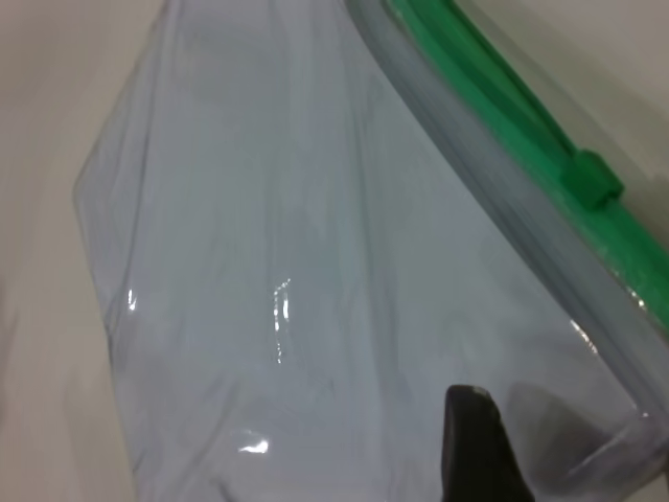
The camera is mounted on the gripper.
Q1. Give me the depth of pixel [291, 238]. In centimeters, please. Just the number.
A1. 23

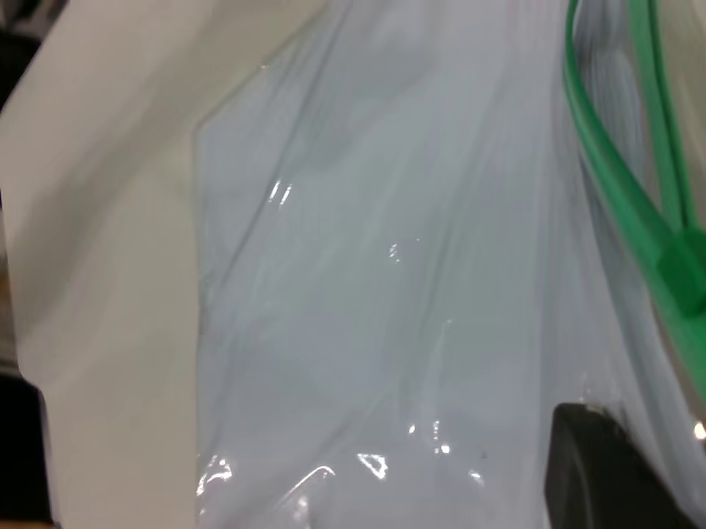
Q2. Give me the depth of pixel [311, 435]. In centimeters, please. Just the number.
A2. 24

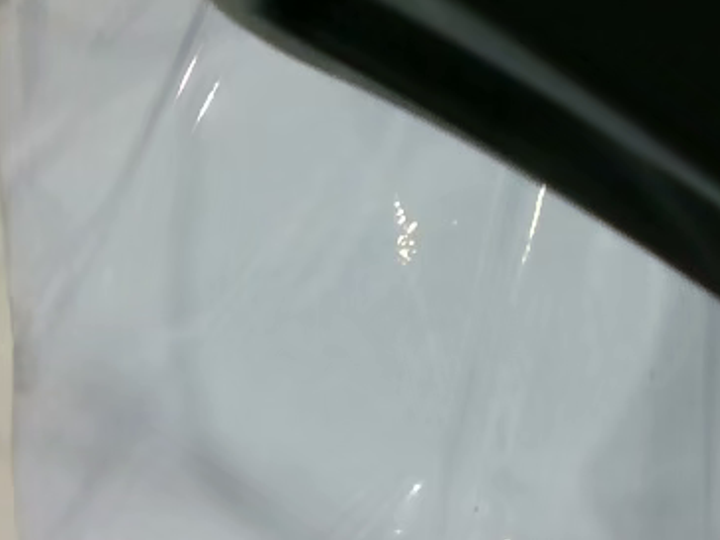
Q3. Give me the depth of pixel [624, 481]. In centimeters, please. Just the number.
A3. 20

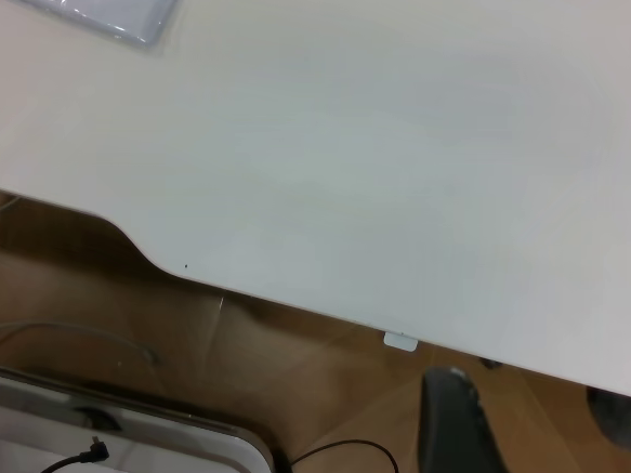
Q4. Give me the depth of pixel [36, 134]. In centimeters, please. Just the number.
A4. 44

